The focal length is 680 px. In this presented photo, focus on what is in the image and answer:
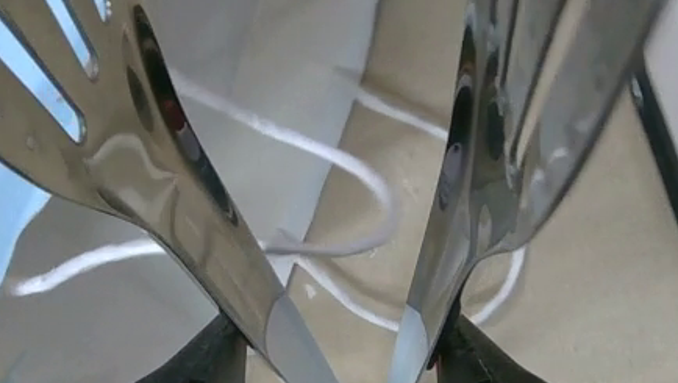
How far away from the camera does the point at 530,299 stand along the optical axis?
0.844 feet

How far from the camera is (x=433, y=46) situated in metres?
0.257

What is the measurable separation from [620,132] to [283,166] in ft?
0.441

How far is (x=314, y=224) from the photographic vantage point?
0.292 metres

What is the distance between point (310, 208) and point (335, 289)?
37mm

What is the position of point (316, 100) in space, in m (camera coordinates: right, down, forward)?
(-0.009, -0.036, 0.280)

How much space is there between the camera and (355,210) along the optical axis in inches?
11.11

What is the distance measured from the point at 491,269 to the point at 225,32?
0.145m

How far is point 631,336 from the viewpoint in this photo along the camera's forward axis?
24.3 centimetres

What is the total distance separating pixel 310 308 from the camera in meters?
0.300

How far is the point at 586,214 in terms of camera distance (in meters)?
0.243

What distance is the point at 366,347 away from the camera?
0.292 m

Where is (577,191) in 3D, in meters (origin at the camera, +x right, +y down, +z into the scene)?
(0.086, 0.000, 0.243)

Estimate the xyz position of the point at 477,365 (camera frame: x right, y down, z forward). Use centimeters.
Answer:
(2.2, 2.8, 10.6)

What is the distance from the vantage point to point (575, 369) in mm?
254

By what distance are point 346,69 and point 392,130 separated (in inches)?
1.19
